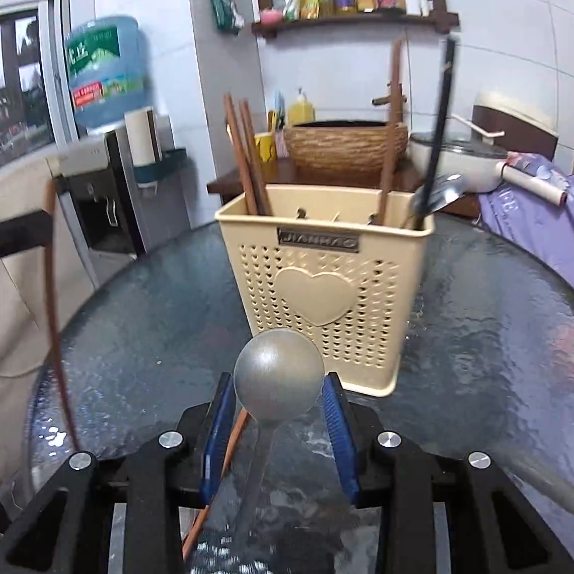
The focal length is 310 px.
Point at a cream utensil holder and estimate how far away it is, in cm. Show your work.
Location: (323, 283)
Edge pixels: (229, 255), (413, 300)
Apparent size = sqrt((413 - 229)^2 + (300 - 255)^2) = 189 px
True size: about 13.1 cm
Depth = focal length * true size / apparent size = 310 * 13.1 / 189 = 21.5 cm
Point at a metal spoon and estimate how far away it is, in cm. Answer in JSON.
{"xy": [278, 373], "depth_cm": 11.8}
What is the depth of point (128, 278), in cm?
47.7
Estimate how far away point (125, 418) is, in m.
0.26
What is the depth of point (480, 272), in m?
0.39
